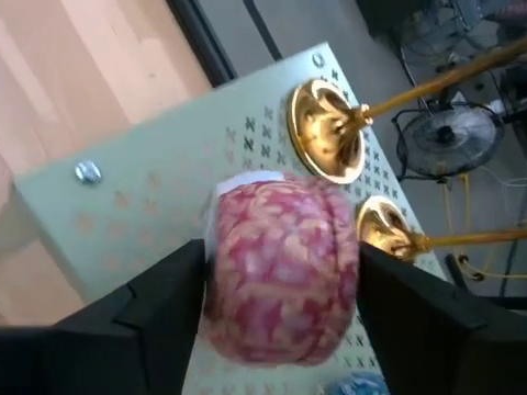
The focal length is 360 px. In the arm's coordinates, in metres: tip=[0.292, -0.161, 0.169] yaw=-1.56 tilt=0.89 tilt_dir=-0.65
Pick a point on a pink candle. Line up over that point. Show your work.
Pink candle: at (283, 273)
Spot straight below the gripper: (103, 283)
Gap right in the image: about -0.019 m, ignoring height (the point only appears right of the landing spot because of the viewpoint)
Gap up in the image: about -0.008 m, ignoring height (the point only appears above the landing spot because of the viewpoint)
Image right, in the arm's axes = (cos(yaw), sin(yaw)) = (cos(-1.56), sin(-1.56)) = (0.011, -1.000)
Image up, in the arm's axes = (-sin(yaw), cos(yaw)) = (1.000, 0.011)
Move = gap right * image right + gap up * image up = -0.019 * (0.011, -1.000) + (-0.008) * (1.000, 0.011) = (-0.008, 0.019) m
Goal = tip + move = (0.292, -0.161) + (-0.008, 0.019) = (0.284, -0.142) m
Distance to move = sqrt((-0.008)^2 + 0.019^2) = 0.021 m
Lined up before moving (within 0.02 m)? 0.021 >= 0.02, so no
